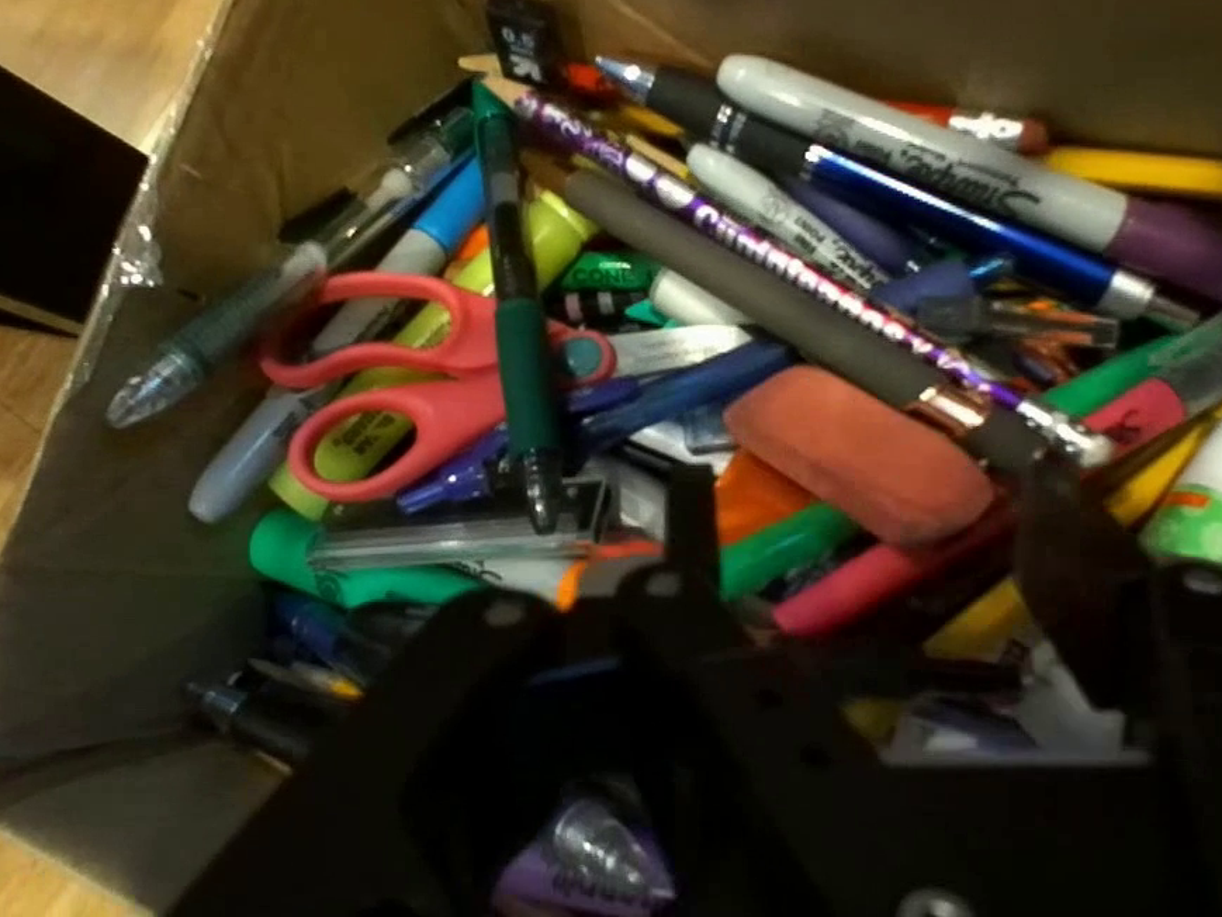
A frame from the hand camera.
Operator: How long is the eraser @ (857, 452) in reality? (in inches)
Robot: That's around 2.0 in.
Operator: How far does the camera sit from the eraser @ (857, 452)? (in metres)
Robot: It's roughly 0.195 m from the lens.
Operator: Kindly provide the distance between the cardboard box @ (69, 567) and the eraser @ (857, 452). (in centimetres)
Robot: About 15.8 cm, straight-line.
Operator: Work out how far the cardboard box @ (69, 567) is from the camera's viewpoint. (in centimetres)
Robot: Close to 20.7 cm.
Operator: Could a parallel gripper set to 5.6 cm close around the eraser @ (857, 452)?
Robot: Yes
